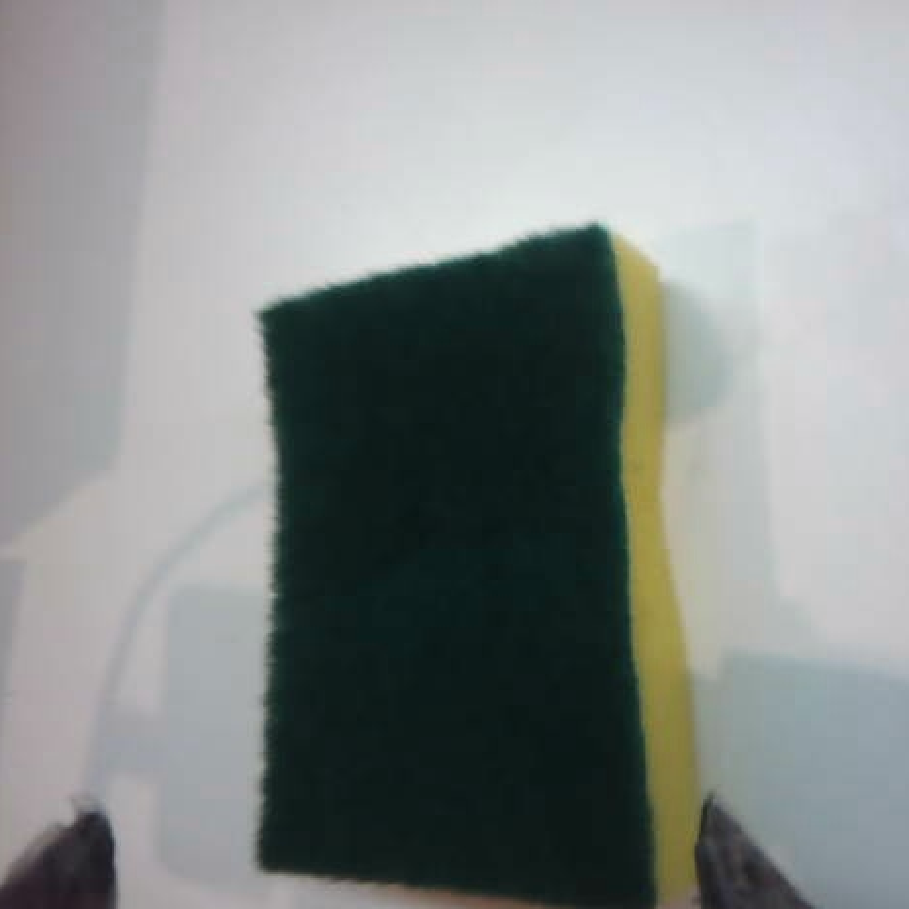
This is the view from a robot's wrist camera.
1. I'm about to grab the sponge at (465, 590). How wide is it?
7.2 centimeters
